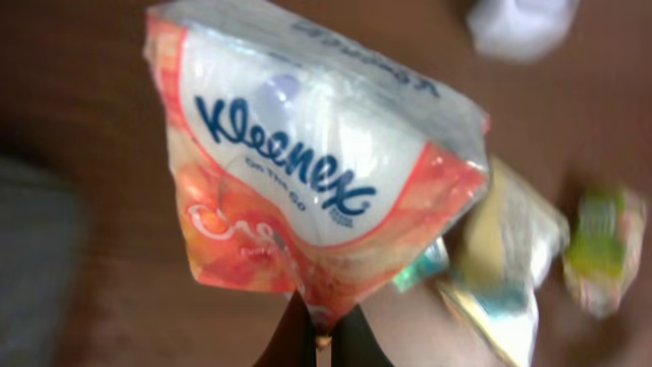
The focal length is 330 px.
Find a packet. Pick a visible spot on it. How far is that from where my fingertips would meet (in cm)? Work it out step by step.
Where the fingertips would meet: at (324, 301), depth ≈ 9.5 cm
Packet: at (603, 254), depth ≈ 40.6 cm
Ahead = object depth − fingertip depth = 40.6 − 9.5 = 31.1 cm
Right of the fingertips ≈ 34.4 cm
Down from the fingertips ≈ 5.3 cm
Straight-line distance = √(ahead² + right² + down²) = √(31.1² + 34.4² + 5.3²) = 46.7 cm
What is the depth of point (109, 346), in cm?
33.6
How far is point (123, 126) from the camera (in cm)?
34.9
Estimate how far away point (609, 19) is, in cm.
46.6
